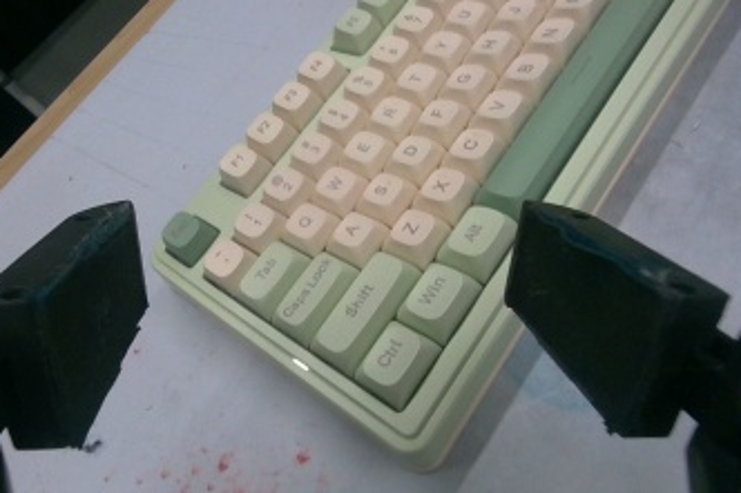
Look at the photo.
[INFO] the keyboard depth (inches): 7.1
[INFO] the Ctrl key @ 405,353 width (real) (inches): 0.7
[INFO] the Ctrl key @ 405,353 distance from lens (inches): 5.6
